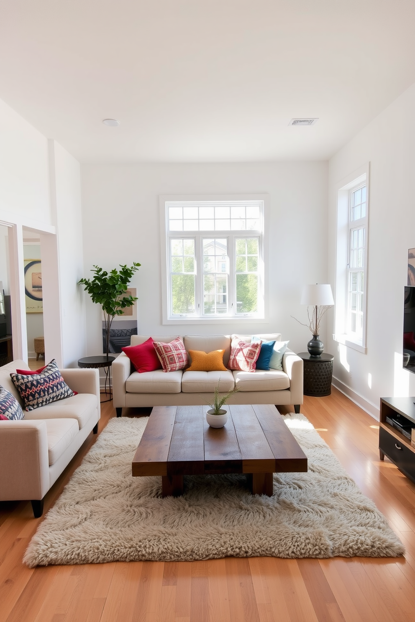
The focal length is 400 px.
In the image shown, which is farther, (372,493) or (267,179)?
(267,179)

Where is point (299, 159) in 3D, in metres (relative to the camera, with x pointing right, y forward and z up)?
(1.25, 5.43, 2.05)

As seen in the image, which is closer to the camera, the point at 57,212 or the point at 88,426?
the point at 88,426

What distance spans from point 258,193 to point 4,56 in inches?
135

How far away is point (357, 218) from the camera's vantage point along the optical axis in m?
4.90

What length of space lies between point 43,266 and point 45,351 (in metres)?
0.99

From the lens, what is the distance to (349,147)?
474 cm

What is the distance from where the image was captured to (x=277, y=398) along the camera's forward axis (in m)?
4.29

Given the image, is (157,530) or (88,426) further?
(88,426)

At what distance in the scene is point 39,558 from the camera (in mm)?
2094

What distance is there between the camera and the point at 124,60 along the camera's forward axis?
2891mm

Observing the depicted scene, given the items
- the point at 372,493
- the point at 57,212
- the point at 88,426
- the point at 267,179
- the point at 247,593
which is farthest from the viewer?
the point at 267,179

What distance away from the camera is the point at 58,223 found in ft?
15.3

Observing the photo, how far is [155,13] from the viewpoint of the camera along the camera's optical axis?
7.82 ft

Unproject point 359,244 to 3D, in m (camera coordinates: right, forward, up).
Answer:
(1.84, 4.86, 0.80)

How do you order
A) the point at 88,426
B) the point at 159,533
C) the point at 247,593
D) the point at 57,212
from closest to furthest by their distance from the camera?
the point at 247,593 → the point at 159,533 → the point at 88,426 → the point at 57,212

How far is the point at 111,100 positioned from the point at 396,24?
2.26 meters

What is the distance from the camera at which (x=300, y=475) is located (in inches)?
115

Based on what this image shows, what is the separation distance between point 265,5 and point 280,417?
9.13 feet

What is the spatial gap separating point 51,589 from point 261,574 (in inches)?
40.4

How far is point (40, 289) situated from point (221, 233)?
14.0 feet

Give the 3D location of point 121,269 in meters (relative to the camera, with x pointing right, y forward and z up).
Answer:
(-1.19, 5.55, 0.58)

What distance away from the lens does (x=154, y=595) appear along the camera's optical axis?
188 centimetres
